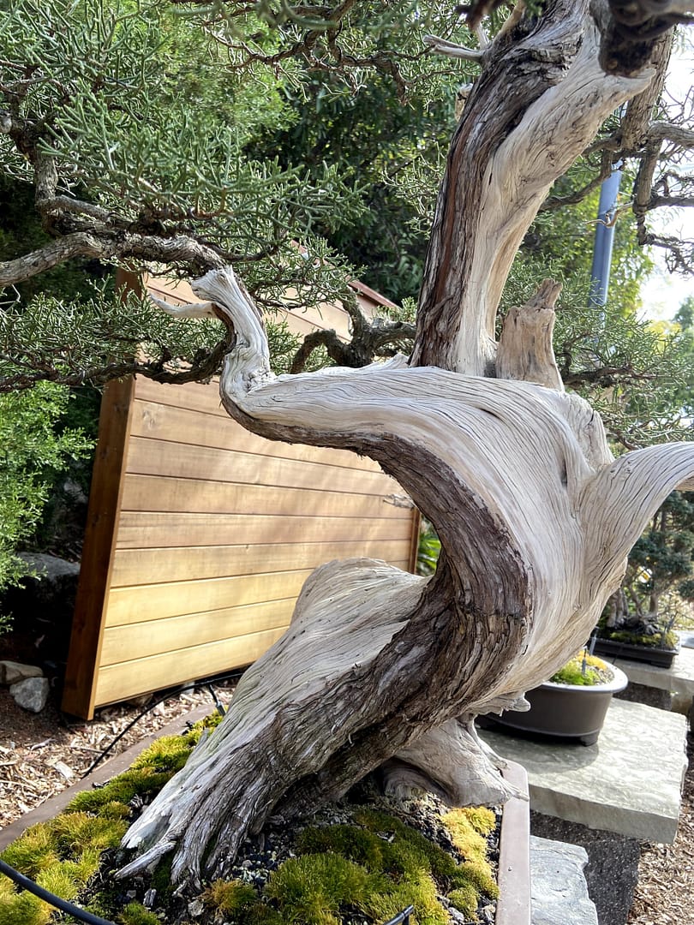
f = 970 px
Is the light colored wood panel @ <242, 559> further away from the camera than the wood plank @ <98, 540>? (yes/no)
Yes
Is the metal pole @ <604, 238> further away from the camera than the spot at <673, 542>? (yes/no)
No
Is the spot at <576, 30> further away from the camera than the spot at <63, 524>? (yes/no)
No
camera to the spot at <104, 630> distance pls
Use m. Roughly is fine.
About 3.7 m
